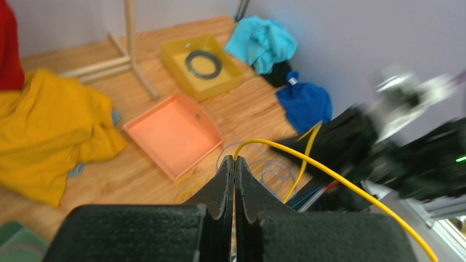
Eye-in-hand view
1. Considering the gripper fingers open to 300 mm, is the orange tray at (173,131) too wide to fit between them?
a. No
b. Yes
a
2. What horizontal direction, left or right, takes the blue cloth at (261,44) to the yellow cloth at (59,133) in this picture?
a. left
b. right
a
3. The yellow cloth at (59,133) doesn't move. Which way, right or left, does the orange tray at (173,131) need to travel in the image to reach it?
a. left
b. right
a
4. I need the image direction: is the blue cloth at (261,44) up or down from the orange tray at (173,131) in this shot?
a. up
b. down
a
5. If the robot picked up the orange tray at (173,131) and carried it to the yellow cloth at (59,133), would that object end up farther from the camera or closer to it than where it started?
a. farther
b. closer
b
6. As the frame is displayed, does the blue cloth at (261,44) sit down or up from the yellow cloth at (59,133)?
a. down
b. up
b
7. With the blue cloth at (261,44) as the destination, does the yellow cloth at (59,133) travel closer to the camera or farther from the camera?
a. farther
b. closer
a
